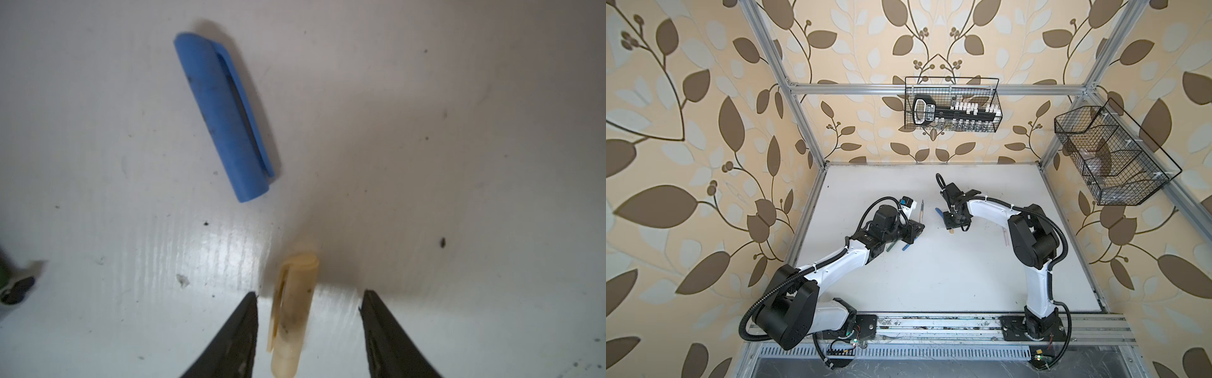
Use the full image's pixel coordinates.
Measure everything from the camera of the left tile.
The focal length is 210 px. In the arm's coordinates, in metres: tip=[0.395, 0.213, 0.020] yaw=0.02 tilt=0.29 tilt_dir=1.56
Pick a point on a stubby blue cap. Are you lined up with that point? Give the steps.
Stubby blue cap: pixel (225, 117)
Where the gripper would land: (308, 303)
Offset right in the image ≈ -0.029 m
Offset up in the image ≈ 0.075 m
Image right, in the arm's axes = (cos(yaw), sin(yaw)) = (cos(0.02), sin(0.02)) = (1.000, 0.020)
Image up, in the arm's axes = (-sin(yaw), cos(yaw)) = (-0.020, 1.000)
Move = offset right * image right + offset up * image up = -0.029 * (1.000, 0.020) + 0.075 * (-0.020, 1.000) = (-0.031, 0.074) m
Target = tip + move = (0.395, 0.213) + (-0.031, 0.074) = (0.364, 0.287) m
Distance to move = sqrt((-0.031)^2 + 0.074^2) = 0.080 m
Lined up (within 0.02 m)? 0.080 >= 0.02, so no
